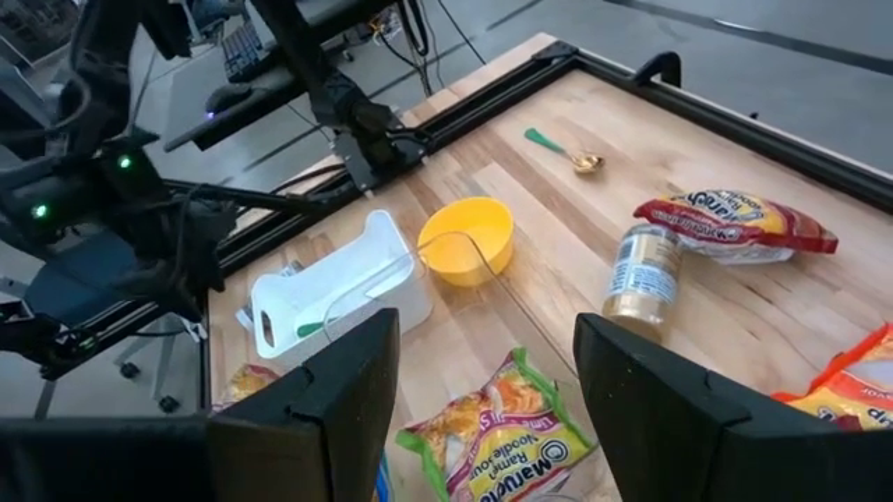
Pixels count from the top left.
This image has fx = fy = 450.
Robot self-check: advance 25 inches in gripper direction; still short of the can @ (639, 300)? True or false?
False.
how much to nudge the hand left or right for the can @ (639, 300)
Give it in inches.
Right by 6.3 inches.
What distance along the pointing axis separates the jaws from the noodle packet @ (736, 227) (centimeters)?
27.8 centimeters.
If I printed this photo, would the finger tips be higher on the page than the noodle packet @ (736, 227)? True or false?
False.
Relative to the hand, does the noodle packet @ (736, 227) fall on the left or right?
Right.
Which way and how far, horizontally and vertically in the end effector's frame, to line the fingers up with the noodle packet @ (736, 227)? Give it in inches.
Right by 9.4 inches, then down by 2.4 inches.
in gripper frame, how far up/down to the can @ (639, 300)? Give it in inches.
Down by 4.9 inches.
